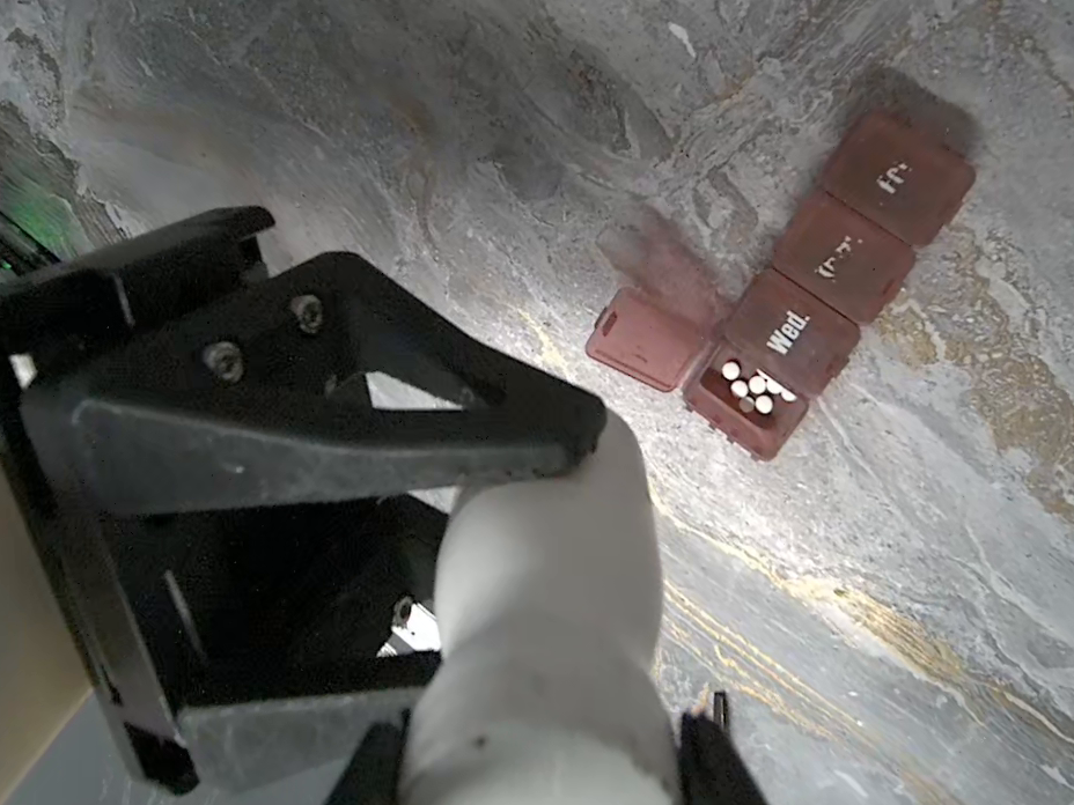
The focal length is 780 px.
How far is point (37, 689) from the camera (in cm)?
13.7
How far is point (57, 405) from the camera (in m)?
0.121
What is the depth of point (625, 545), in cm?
10.9
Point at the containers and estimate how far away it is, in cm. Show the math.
Position in the image: (855, 251)
Edges: (684, 394), (886, 114)
Apparent size = sqrt((886 - 684)**2 + (394 - 114)**2) = 345 px
Physical size ~ 11.0 cm
Depth = focal length * physical size / apparent size = 780 * 11.0 / 345 = 24.9 cm
